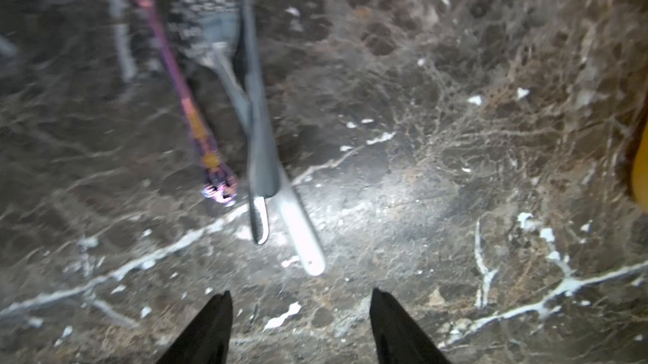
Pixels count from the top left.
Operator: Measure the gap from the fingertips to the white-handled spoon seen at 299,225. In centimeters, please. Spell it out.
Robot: six centimetres
